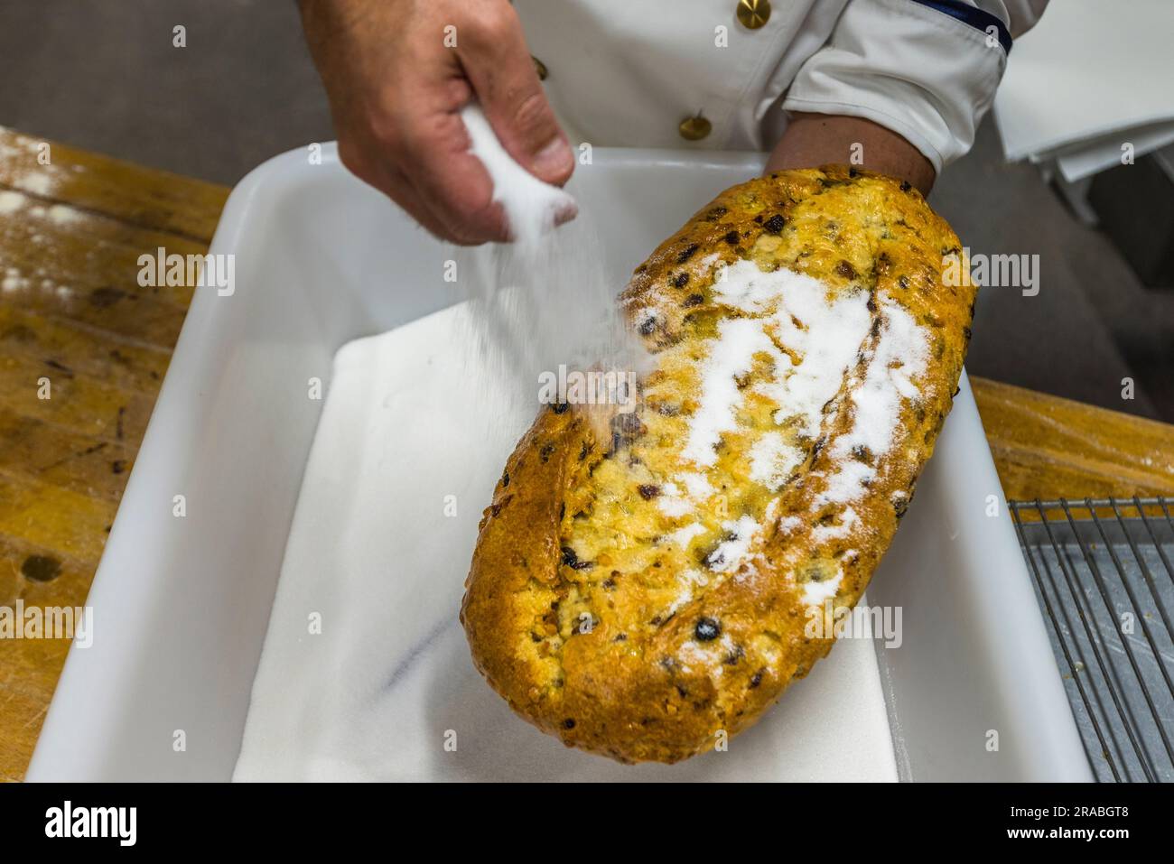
The golden brown crust at (617, 513) is how far from the surface at (1123, 627) (cm)?
=> roughly 27.9 cm
Find the distance between the golden brown crust and the camera. Report lengths in cm.
=> roughly 60.2 cm
Guess how far the surface at (955, 571) is from the lens. Report lengths in cm.
=> roughly 63.4 cm
I want to know how far the surface at (666, 478) is from the surface at (955, 571). Report lengths in cm.
=> roughly 14.1 cm
